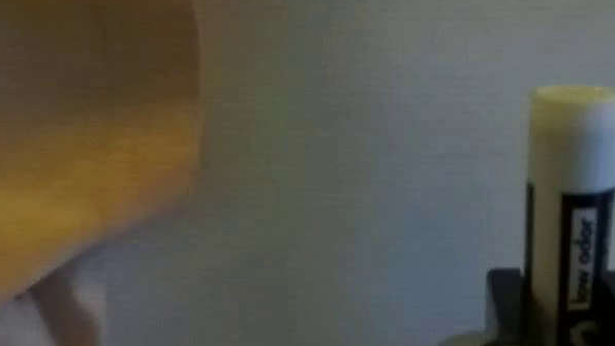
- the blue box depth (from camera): Not in the image
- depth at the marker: 14.4cm
